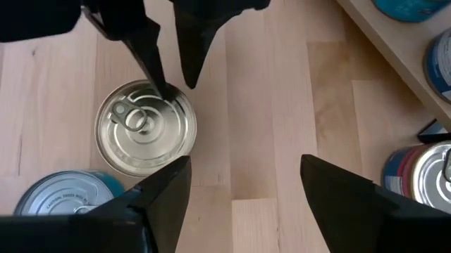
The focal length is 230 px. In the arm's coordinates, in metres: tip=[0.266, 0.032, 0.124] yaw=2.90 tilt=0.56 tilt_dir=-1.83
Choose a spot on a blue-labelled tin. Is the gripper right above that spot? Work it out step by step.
Blue-labelled tin: at (407, 10)
Going straight down, the gripper lands at: (232, 168)
Error right in the picture ≈ 0.159 m
Error up in the picture ≈ 0.142 m
Picture right, in the arm's axes = (cos(yaw), sin(yaw)) = (cos(2.90), sin(2.90)) = (-0.971, 0.239)
Picture up, in the arm's axes = (-sin(yaw), cos(yaw)) = (-0.239, -0.971)
Move = error right × picture right + error up × picture up = 0.159 × (-0.971, 0.239) + 0.142 × (-0.239, -0.971) = (-0.188, -0.100) m
New position = tip + move = (0.266, 0.032) + (-0.188, -0.100) = (0.078, -0.068) m
Distance to move = √((-0.188)² + (-0.100)²) = 0.213 m
Lined up (within 0.02 m)? 0.213 ≥ 0.02, so no
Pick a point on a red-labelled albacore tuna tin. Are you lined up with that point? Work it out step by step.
Red-labelled albacore tuna tin: at (414, 178)
Going straight down, the gripper lands at: (232, 168)
Error right in the picture ≈ 0.160 m
Error up in the picture ≈ -0.009 m
Picture right, in the arm's axes = (cos(yaw), sin(yaw)) = (cos(2.90), sin(2.90)) = (-0.971, 0.239)
Picture up, in the arm's axes = (-sin(yaw), cos(yaw)) = (-0.239, -0.971)
Move = error right × picture right + error up × picture up = 0.160 × (-0.971, 0.239) + (-0.009) × (-0.239, -0.971) = (-0.153, 0.047) m
New position = tip + move = (0.266, 0.032) + (-0.153, 0.047) = (0.113, 0.079) m
Distance to move = √((-0.153)² + 0.047²) = 0.160 m
Lined up (within 0.02 m)? 0.160 ≥ 0.02, so no
